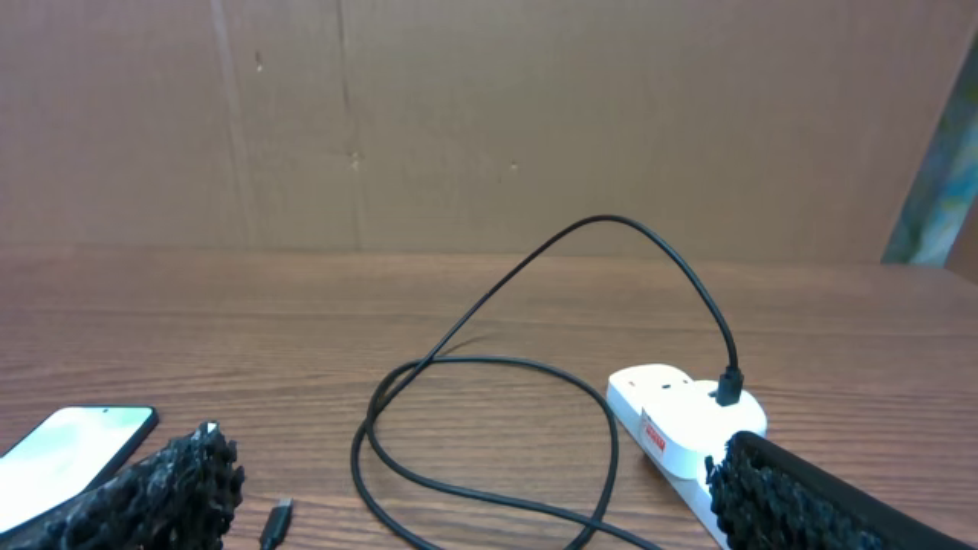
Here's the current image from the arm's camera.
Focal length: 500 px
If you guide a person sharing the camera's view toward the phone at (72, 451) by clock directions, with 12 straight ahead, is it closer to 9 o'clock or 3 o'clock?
9 o'clock

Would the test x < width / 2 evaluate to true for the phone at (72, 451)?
Yes

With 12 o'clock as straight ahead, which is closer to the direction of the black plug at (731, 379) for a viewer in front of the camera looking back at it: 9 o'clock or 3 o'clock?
9 o'clock

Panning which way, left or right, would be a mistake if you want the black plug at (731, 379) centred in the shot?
Left

